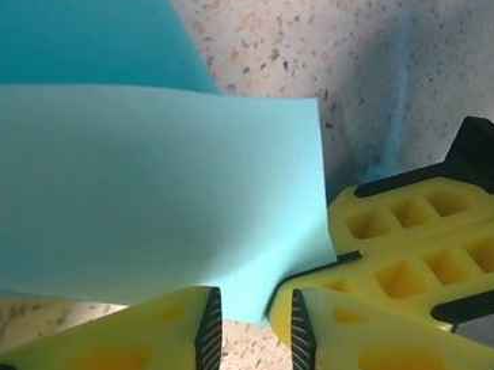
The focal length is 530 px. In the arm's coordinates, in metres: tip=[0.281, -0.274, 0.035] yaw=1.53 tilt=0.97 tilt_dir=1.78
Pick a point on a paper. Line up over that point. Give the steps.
Paper: pixel (79, 193)
Going straight down, the gripper lands at: (164, 270)
Offset right in the picture ≈ -0.017 m
Offset up in the picture ≈ 0.022 m
Picture right, in the arm's axes = (cos(yaw), sin(yaw)) = (cos(1.53), sin(1.53)) = (0.041, 0.999)
Picture up, in the arm's axes = (-sin(yaw), cos(yaw)) = (-0.999, 0.041)
Move = offset right × picture right + offset up × picture up = -0.017 × (0.041, 0.999) + 0.022 × (-0.999, 0.041) = (-0.023, -0.016) m
Target = tip + move = (0.281, -0.274) + (-0.023, -0.016) = (0.258, -0.290) m
Distance to move = √((-0.023)² + (-0.016)²) = 0.028 m
Lined up to begin with (within 0.02 m)? 0.028 ≥ 0.02, so no
